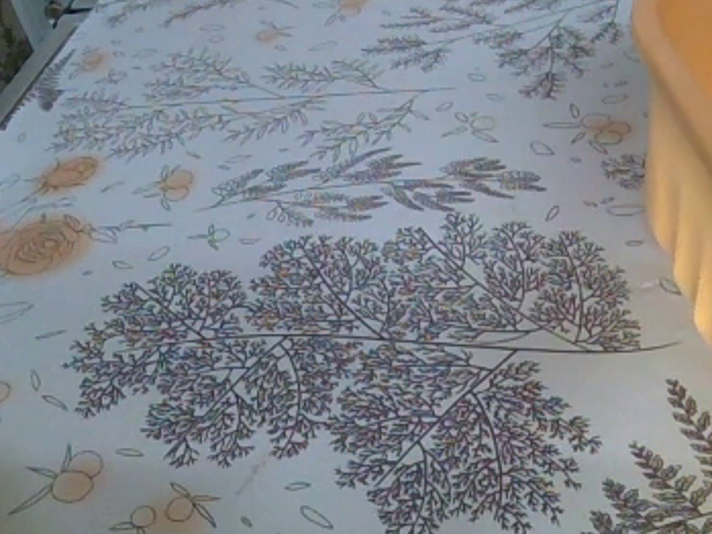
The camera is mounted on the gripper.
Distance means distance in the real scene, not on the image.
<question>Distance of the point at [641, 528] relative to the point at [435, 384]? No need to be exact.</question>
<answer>6 cm.</answer>
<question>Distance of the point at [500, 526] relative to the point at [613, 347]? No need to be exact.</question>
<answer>6 cm.</answer>
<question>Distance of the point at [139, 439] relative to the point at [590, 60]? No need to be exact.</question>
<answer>21 cm.</answer>
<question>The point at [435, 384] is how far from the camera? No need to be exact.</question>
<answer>20 cm.</answer>
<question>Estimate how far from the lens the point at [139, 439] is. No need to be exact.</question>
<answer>20 cm.</answer>
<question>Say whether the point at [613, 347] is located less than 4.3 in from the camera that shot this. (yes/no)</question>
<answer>No.</answer>
